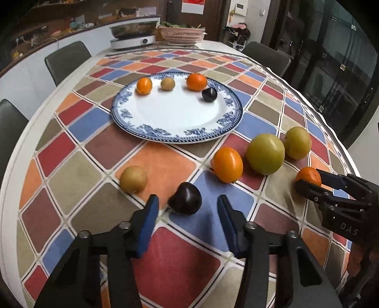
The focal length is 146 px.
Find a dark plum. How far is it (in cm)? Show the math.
Position in the image: (185, 201)
Opposite edges: (177, 212), (196, 187)
Span in the image = √((196 − 177)² + (212 − 187)²) = 31 px
Real span ≈ 2.7 cm
Depth = focal length × real span / span in the image = 146 × 2.7 / 31 = 12.7 cm
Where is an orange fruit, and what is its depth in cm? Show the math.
Position in the image: (228, 164)
Opposite edges: (216, 152), (239, 178)
Span in the image = √((239 − 216)² + (178 − 152)²) = 35 px
Real span ≈ 3.5 cm
Depth = focal length × real span / span in the image = 146 × 3.5 / 35 = 14.6 cm
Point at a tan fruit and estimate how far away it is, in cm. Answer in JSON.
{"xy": [133, 179], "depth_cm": 12.3}
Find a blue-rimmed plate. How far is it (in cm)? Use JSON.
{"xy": [133, 123], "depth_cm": 18.0}
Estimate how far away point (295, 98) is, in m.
0.351
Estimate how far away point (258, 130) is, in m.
0.214
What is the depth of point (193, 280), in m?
0.095
